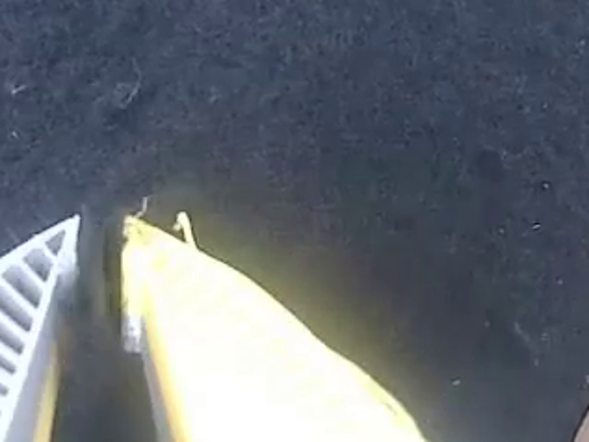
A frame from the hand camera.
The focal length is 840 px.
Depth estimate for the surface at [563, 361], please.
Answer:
about 203 mm
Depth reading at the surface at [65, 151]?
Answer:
about 162 mm
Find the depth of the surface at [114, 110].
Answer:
about 167 mm
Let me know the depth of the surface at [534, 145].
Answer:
about 207 mm
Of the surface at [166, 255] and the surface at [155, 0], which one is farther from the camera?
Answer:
the surface at [155, 0]
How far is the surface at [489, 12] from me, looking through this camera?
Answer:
about 207 mm
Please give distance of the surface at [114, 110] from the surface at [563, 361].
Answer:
about 115 mm
